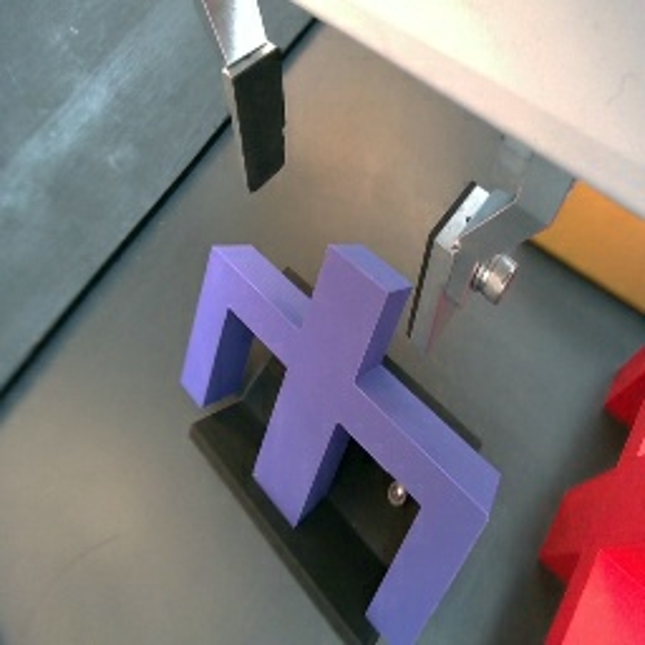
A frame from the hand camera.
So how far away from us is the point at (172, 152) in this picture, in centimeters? About 31.4 centimeters.
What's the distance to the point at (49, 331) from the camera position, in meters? It's roughly 0.290 meters from the lens.
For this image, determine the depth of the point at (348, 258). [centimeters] That's 16.3 centimeters.
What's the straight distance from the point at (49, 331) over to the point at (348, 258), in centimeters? My estimate is 24.9 centimeters.
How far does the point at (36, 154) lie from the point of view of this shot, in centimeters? Its depth is about 27.9 centimeters.
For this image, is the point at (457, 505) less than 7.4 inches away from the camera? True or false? True
